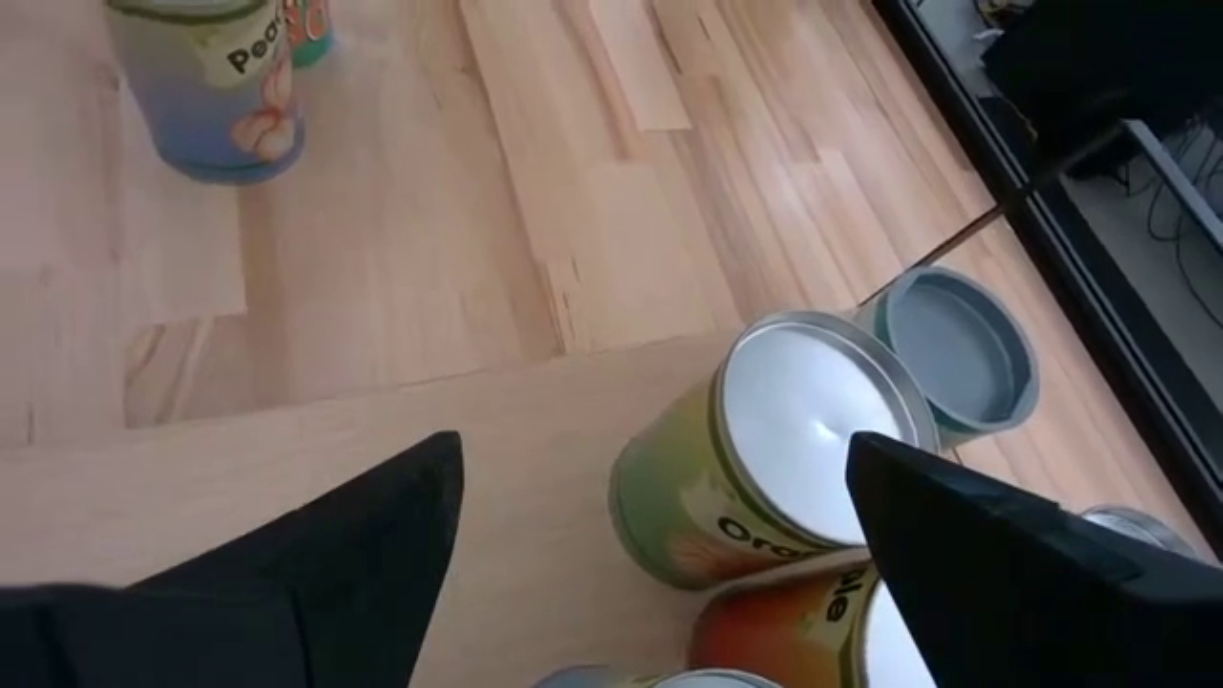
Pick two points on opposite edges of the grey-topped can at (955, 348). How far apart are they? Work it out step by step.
Actual size ≈ 6.3 cm
Opposite edges: (904, 274), (1009, 427)
Size in pixels = √((1009 - 904)² + (427 - 274)²) = 186 px
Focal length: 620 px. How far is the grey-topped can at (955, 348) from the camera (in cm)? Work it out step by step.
Distance from the camera = focal length × actual size / size in pixels = 620 × 6.3 / 186 = 21.0 cm
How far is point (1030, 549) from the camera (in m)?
0.066
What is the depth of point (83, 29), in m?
0.313
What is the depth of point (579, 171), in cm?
37.2
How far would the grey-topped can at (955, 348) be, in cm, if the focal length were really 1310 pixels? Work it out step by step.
Distance from the camera = focal length × actual size / size in pixels = 1310 × 6.3 / 186 = 44.4 cm
